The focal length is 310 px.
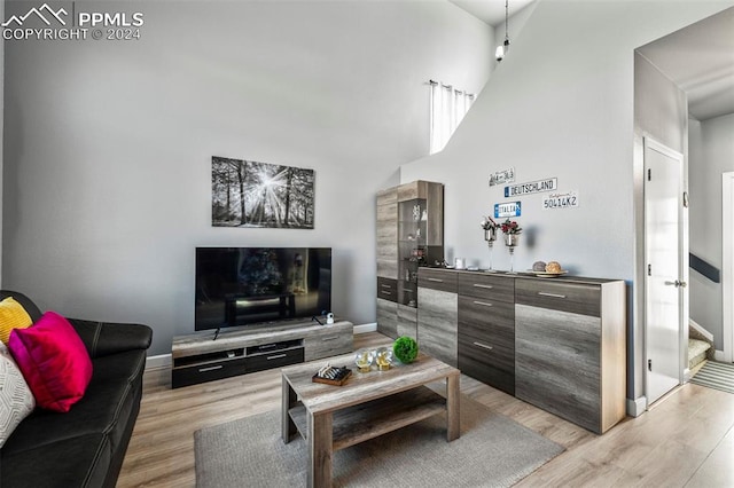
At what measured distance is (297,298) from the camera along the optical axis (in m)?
3.55

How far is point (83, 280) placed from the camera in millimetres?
2912

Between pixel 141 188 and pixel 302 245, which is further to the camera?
pixel 302 245

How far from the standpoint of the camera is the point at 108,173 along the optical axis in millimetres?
2977

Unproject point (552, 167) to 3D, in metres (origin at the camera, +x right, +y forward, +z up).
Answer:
(1.63, 2.78, 0.67)

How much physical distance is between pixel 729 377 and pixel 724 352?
0.53 metres

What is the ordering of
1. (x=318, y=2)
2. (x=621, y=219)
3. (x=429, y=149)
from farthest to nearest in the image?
(x=429, y=149) > (x=318, y=2) > (x=621, y=219)

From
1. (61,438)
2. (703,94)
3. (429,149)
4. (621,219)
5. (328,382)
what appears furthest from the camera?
(429,149)

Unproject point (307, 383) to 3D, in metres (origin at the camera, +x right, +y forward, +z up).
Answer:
(-0.34, 1.82, -0.81)

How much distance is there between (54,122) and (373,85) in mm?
3491

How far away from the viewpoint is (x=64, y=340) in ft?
5.37

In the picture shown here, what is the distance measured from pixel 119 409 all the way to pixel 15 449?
368 millimetres

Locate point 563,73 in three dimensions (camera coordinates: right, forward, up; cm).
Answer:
(168, 269, 145)

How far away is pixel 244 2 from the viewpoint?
3.55 metres

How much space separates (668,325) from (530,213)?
1.41 m

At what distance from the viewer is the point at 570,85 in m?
2.64

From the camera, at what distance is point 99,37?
2.96 m

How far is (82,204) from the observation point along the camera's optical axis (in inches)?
114

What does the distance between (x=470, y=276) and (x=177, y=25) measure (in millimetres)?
3878

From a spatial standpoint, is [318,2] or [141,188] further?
[318,2]

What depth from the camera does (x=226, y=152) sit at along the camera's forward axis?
347cm

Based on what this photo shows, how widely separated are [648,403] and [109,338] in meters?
3.99
